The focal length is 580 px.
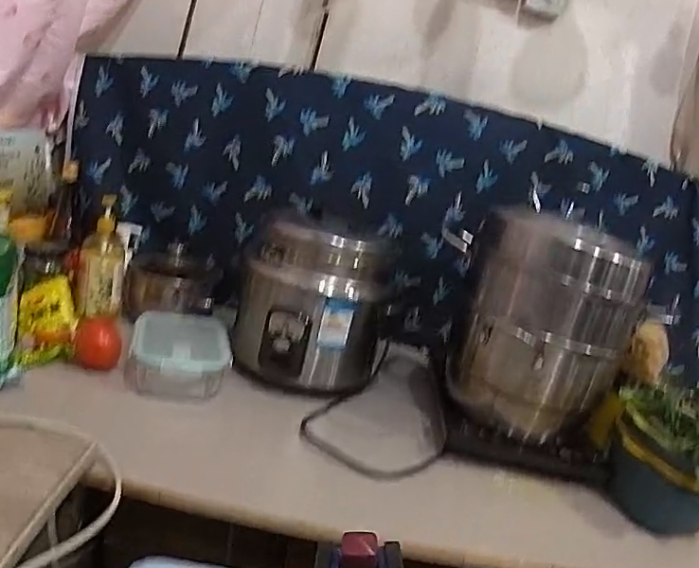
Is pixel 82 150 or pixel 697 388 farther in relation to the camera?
pixel 82 150

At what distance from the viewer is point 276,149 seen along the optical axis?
1105mm

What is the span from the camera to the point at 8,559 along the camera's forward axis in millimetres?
398

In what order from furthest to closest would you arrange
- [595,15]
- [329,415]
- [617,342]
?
[595,15]
[329,415]
[617,342]

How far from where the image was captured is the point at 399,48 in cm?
115.3

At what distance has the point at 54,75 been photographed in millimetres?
967

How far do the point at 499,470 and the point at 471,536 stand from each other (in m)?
0.20

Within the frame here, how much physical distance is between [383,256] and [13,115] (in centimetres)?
73.8

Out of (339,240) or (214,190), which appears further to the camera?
(214,190)

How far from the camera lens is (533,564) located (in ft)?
2.00

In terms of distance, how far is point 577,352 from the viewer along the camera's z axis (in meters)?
0.77

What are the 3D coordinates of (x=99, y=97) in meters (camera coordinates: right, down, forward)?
(-0.506, -0.406, 1.091)

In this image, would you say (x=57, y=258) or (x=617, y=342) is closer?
(x=617, y=342)

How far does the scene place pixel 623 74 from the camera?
1.15m

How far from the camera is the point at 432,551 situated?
1.989 ft

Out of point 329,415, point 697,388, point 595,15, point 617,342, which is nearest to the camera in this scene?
point 617,342

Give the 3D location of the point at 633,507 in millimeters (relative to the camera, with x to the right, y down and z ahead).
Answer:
(427, 317, 747)

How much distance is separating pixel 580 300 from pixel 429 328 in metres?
0.49

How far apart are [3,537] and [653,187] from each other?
122.0cm

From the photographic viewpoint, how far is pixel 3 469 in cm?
51.4

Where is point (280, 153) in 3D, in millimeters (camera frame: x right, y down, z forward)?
(-131, -255, 1106)

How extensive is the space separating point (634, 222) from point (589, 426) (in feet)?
1.54

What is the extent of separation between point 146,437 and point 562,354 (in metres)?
0.57
